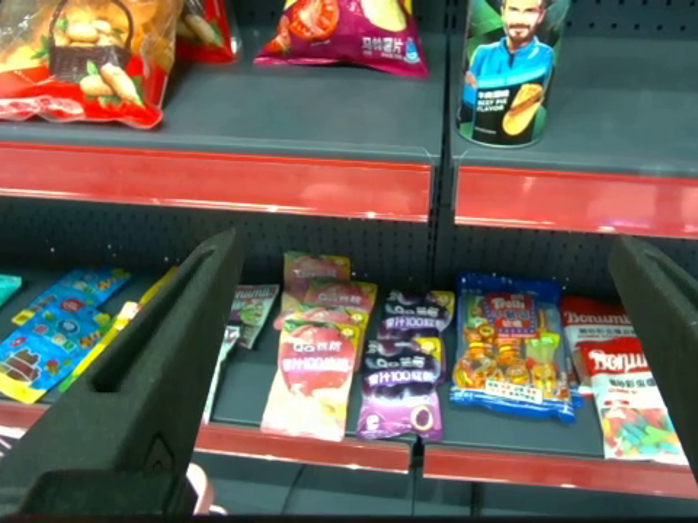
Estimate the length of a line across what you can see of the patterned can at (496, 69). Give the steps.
Actual span ≈ 5.8 cm
Edges: (465, 66), (552, 75)
Span in the image = √((552 − 465)² + (75 − 66)²) = 87 px
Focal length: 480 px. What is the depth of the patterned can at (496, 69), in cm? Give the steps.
Depth = focal length × actual span ÷ span in the image = 480 × 5.8 ÷ 87 = 32.0 cm
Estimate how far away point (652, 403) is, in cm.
61.8
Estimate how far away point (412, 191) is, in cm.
33.7
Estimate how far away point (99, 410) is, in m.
0.074
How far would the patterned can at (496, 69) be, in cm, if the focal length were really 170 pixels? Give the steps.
Depth = focal length × actual span ÷ span in the image = 170 × 5.8 ÷ 87 = 11.3 cm
